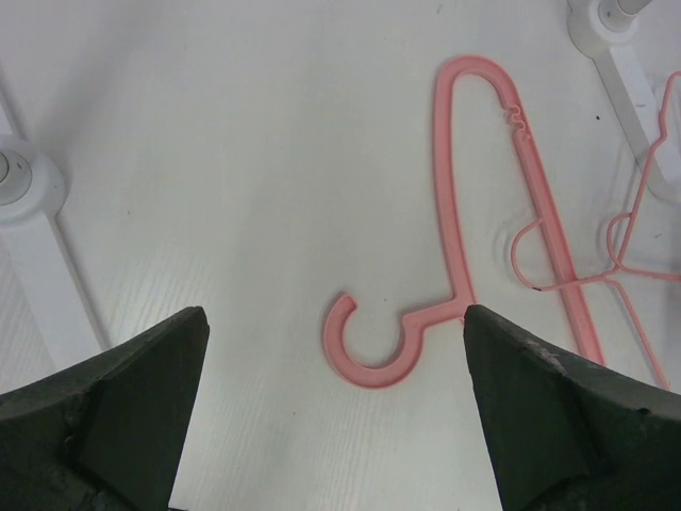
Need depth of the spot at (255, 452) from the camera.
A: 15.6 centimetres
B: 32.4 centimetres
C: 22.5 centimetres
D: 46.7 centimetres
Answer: B: 32.4 centimetres
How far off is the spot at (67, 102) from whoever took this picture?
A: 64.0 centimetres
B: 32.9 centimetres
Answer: B: 32.9 centimetres
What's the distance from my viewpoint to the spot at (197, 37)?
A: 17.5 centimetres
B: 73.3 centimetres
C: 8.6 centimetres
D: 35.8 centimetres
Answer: D: 35.8 centimetres
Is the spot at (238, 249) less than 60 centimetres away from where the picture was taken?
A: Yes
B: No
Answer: A: Yes
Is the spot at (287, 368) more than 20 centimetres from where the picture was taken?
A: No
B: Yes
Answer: B: Yes
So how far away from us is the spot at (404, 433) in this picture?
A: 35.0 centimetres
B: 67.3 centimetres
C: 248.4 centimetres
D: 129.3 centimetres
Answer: A: 35.0 centimetres
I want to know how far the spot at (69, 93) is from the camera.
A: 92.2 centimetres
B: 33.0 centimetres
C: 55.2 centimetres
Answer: B: 33.0 centimetres
